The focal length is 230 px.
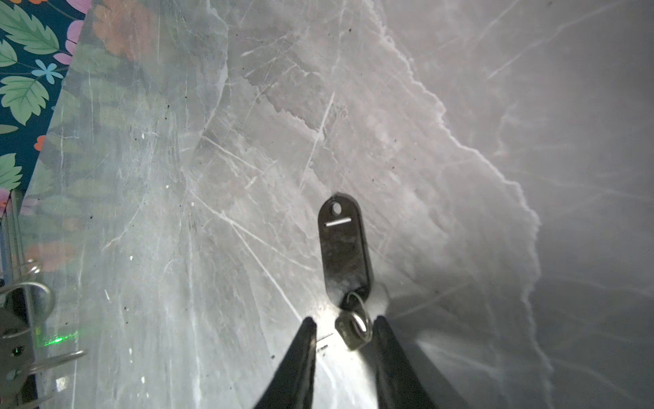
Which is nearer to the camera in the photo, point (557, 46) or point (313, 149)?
point (557, 46)

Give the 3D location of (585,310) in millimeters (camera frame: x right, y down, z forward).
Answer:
(75, 33, 70)

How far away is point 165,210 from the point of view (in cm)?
18.4

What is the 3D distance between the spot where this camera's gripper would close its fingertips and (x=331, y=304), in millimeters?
15

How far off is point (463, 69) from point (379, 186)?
0.056 metres

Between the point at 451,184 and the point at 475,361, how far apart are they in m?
0.060

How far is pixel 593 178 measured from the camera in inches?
2.85

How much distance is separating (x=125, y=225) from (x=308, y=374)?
23.3 cm

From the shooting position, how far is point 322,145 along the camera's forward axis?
0.396 ft

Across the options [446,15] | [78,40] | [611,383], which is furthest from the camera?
[78,40]

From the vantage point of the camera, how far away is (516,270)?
0.259ft

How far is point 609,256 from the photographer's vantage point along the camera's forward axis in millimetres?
69

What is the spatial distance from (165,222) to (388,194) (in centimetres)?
18.1

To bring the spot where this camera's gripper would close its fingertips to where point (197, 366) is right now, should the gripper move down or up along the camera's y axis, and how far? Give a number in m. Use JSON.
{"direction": "down", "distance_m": 0.052}

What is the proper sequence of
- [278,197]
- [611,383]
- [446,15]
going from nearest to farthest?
[611,383]
[446,15]
[278,197]

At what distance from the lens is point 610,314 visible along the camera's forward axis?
0.222 ft

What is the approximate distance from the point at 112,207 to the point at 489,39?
327 millimetres

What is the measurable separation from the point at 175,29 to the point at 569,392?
12.92 inches

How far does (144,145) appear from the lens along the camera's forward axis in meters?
0.211

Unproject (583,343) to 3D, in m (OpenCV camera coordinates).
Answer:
(0.073, 0.042, 0.070)

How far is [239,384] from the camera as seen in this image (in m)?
0.130

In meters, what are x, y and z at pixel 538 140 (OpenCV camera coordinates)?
(0.068, -0.018, 0.080)

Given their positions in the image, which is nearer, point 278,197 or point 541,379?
point 541,379

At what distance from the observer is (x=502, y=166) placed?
84 mm

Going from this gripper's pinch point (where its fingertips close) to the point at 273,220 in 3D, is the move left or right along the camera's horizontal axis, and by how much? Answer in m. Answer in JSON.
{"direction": "left", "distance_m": 0.039}

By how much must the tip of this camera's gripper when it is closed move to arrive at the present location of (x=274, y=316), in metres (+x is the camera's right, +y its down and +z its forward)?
(-0.036, 0.010, 0.029)
